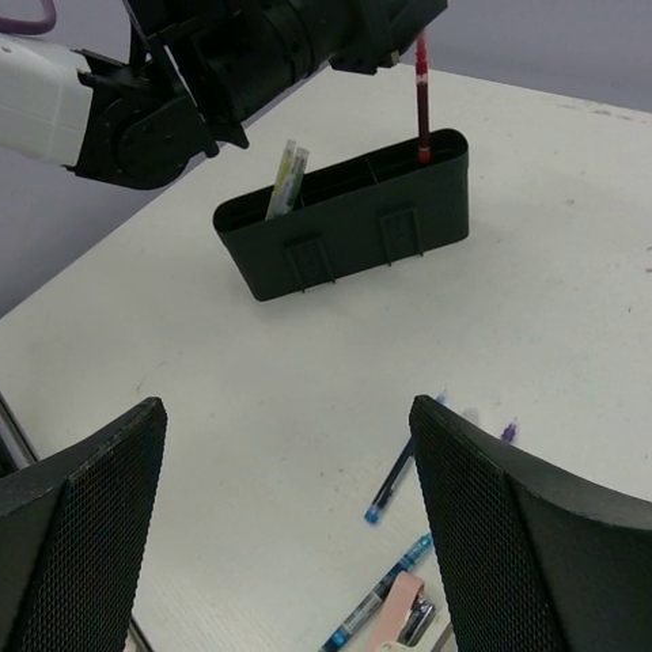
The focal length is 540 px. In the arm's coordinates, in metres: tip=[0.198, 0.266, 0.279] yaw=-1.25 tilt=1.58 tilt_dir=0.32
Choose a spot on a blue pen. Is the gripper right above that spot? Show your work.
Blue pen: pixel (371, 603)
Going straight down, the gripper lands at: (407, 609)
Gap right in the image ≈ -0.026 m
Gap up in the image ≈ 0.009 m
Image right, in the arm's axes = (cos(yaw), sin(yaw)) = (cos(-1.25), sin(-1.25)) = (0.315, -0.949)
Image up, in the arm's axes = (-sin(yaw), cos(yaw)) = (0.949, 0.315)
Move = gap right * image right + gap up * image up = -0.026 * (0.315, -0.949) + 0.009 * (0.949, 0.315) = (0.000, 0.028) m
New position = tip + move = (0.198, 0.266) + (0.000, 0.028) = (0.198, 0.294) m
Length of the move = sqrt(0.000^2 + 0.028^2) = 0.028 m
Lined up (within 0.02 m)? 0.028 >= 0.02, so no
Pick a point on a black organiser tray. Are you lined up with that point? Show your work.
Black organiser tray: pixel (378, 209)
Going straight down, the gripper lands at: (407, 609)
Gap right in the image ≈ 0.023 m (measured parallel to the ground, though from here the point appears left of the landing spot)
Gap up in the image ≈ 0.320 m
Image right, in the arm's axes = (cos(yaw), sin(yaw)) = (cos(-1.25), sin(-1.25)) = (0.315, -0.949)
Image up, in the arm's axes = (-sin(yaw), cos(yaw)) = (0.949, 0.315)
Move = gap right * image right + gap up * image up = 0.023 * (0.315, -0.949) + 0.320 * (0.949, 0.315) = (0.311, 0.079) m
New position = tip + move = (0.198, 0.266) + (0.311, 0.079) = (0.509, 0.345) m
Length of the move = sqrt(0.311^2 + 0.079^2) = 0.321 m
Lined up (within 0.02 m)? 0.321 >= 0.02, so no
